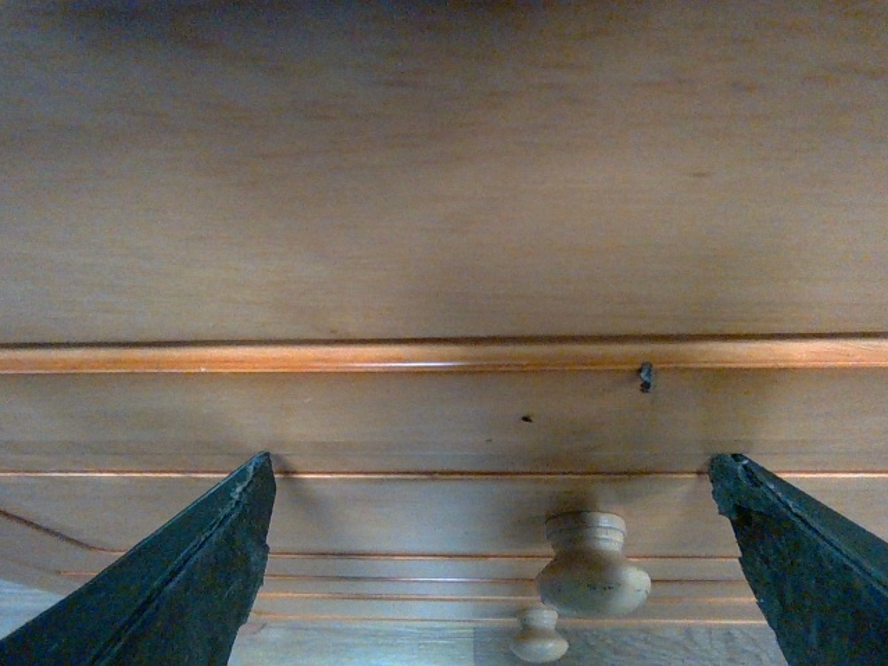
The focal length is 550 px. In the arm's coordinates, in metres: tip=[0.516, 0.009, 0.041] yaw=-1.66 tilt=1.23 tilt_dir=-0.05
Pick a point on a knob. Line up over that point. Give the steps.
Knob: pixel (594, 576)
Spot straight below the gripper: (488, 463)
Offset right in the picture ≈ 0.020 m
Offset up in the picture ≈ -0.011 m
Picture right, in the arm's axes = (cos(yaw), sin(yaw)) = (cos(-1.66), sin(-1.66)) = (-0.089, -0.996)
Picture up, in the arm's axes = (-sin(yaw), cos(yaw)) = (0.996, -0.089)
Move = offset right × picture right + offset up × picture up = 0.020 × (-0.089, -0.996) + (-0.011) × (0.996, -0.089) = (-0.013, -0.019) m
New position = tip + move = (0.516, 0.009) + (-0.013, -0.019) = (0.503, -0.010) m
Length of the move = √((-0.013)² + (-0.019)²) = 0.023 m
Lined up before moving (within 0.02 m)? 0.023 ≥ 0.02, so no
